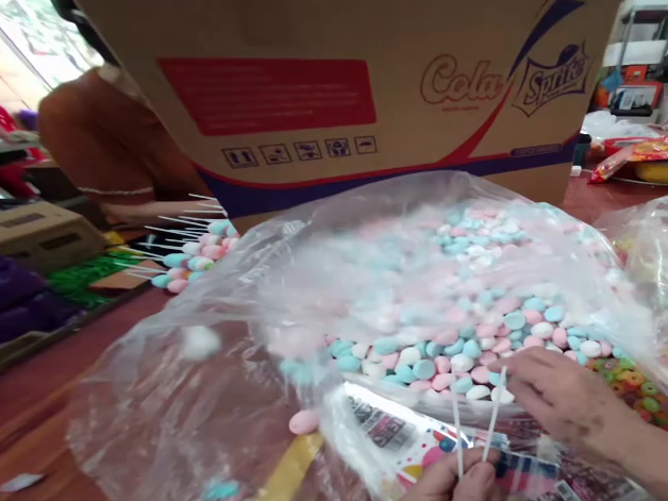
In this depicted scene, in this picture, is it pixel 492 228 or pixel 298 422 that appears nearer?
pixel 298 422

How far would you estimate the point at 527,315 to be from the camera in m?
0.33

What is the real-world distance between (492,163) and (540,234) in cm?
25.2

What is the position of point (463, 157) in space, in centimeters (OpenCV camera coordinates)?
(22.1, -22.8, 59.7)

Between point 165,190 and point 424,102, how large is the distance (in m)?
0.74

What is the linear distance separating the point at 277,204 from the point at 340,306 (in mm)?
235

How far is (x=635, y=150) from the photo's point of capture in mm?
799

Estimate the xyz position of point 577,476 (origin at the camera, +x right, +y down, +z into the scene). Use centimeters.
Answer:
(18.6, 25.2, 20.4)

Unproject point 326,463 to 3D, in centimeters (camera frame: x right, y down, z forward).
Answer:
(-1.0, 24.9, 30.6)

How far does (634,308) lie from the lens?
11.34 inches

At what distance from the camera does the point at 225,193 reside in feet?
1.89

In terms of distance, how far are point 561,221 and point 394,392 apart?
42.9 centimetres

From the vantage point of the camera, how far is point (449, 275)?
16.72 inches

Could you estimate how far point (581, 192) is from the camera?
83.0 cm

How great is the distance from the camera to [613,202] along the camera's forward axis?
719 millimetres

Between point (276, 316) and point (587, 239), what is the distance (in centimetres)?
44.7

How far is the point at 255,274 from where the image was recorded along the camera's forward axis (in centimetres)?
38.5

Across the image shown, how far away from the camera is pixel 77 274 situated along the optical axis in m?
2.00

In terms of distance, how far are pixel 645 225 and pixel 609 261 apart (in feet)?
0.30
